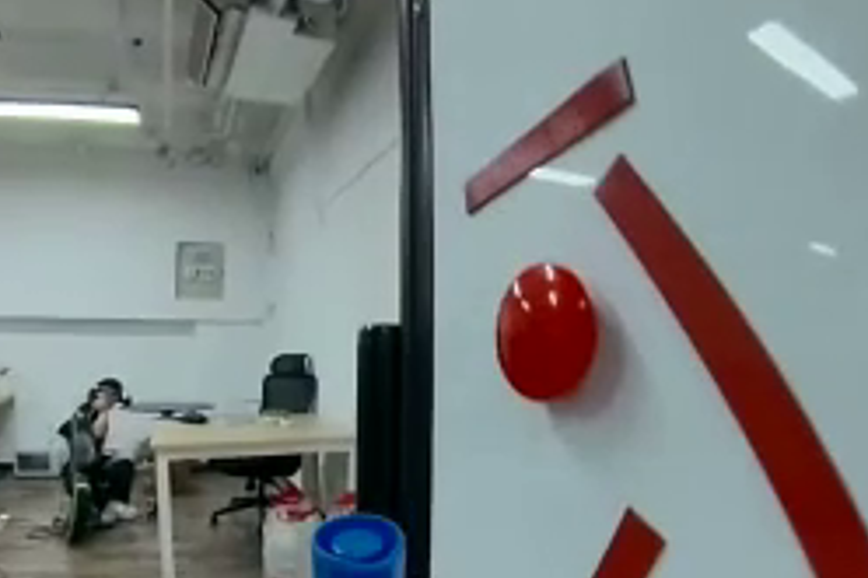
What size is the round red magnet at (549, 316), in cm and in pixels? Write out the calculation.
Actual size ≈ 2.9 cm
Edge pixels: (549, 264), (549, 401)
Apparent size = 401 − 264 = 137 px
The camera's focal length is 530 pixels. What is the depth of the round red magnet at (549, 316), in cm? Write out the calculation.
Distance = focal length × actual size ÷ apparent size = 530 × 2.9 ÷ 137 = 11.2 cm
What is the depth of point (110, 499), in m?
3.439
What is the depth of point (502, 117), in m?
0.133
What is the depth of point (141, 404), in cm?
462.5
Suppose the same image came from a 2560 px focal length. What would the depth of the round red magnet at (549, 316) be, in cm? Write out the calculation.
Distance = focal length × actual size ÷ apparent size = 2560 × 2.9 ÷ 137 = 54.2 cm
